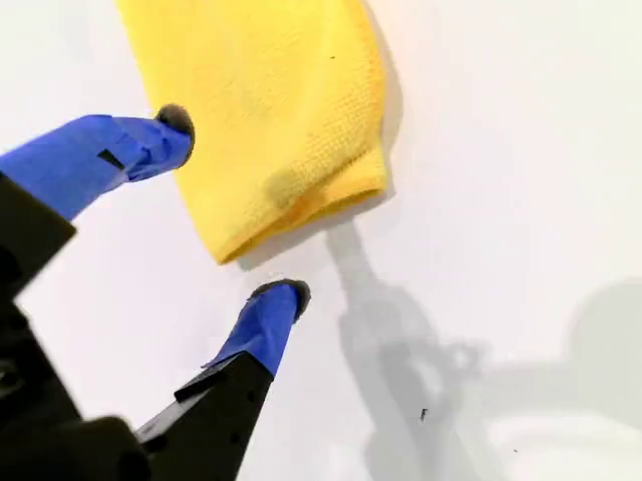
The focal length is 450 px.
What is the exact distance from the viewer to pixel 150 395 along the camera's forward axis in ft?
0.916

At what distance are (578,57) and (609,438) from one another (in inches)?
5.19

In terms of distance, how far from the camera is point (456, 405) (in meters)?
0.187

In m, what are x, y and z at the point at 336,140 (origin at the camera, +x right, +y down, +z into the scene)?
(0.005, -0.038, 0.174)

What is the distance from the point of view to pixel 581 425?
0.542ft

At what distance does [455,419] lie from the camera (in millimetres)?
188

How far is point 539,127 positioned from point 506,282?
0.058 metres

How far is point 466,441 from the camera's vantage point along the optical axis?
0.615 feet

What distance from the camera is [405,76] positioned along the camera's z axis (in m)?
0.179

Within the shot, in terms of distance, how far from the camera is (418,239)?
0.621 feet

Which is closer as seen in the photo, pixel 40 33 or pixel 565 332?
pixel 565 332

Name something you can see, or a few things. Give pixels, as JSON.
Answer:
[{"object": "square towel", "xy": [271, 100]}]

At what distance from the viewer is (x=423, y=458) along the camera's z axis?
0.198 meters

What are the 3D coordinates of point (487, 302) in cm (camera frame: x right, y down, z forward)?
(6.4, 2.5, 17.9)

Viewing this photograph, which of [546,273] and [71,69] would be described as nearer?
[546,273]

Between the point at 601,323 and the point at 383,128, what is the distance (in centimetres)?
10.8

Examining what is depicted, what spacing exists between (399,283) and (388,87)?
0.266 feet
